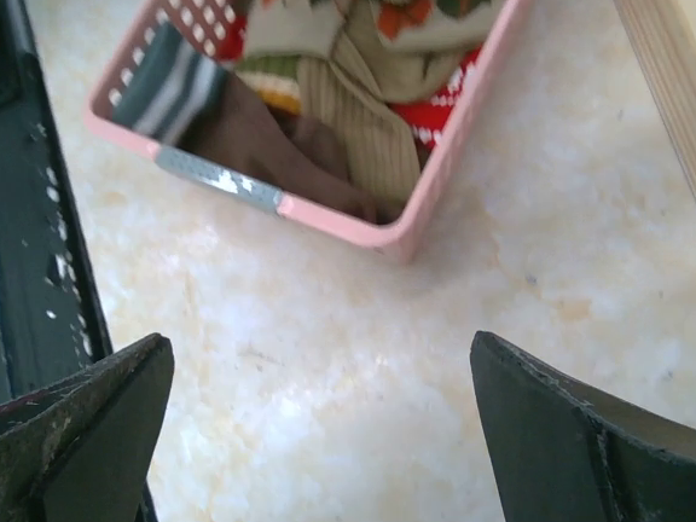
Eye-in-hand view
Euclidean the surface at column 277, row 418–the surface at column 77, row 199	22.6 cm
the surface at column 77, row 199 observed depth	38.7 cm
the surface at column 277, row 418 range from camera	31.3 cm
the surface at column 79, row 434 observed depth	9.1 cm
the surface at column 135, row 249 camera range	36.5 cm
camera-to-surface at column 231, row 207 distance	36.0 cm
